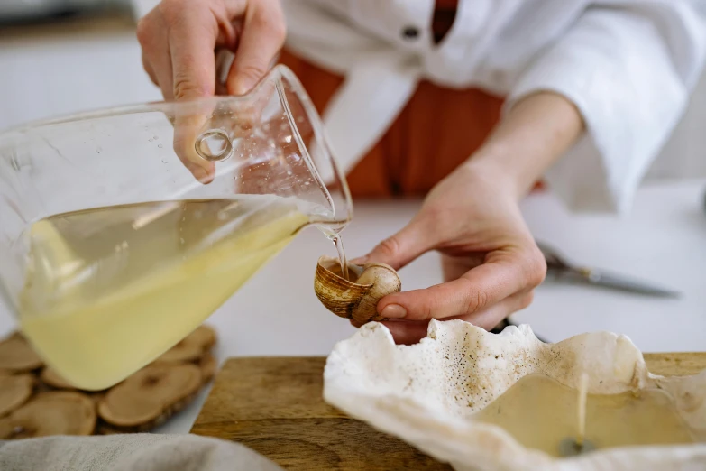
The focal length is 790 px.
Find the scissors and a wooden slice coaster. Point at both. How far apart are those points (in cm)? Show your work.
Scissors: at (598, 276), depth ≈ 50.2 cm
Wooden slice coaster: at (150, 396), depth ≈ 41.2 cm
Gap across the image ≈ 26.9 cm
Depth gap = 50.2 − 41.2 = 9.0 cm
Total distance = √(gap across the image² + depth gap²) = √(26.9² + 9.0²) = 28.4 cm
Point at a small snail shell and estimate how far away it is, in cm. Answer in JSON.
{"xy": [354, 288], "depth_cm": 36.3}
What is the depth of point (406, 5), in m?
0.520
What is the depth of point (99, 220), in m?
0.342
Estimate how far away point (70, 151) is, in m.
0.354
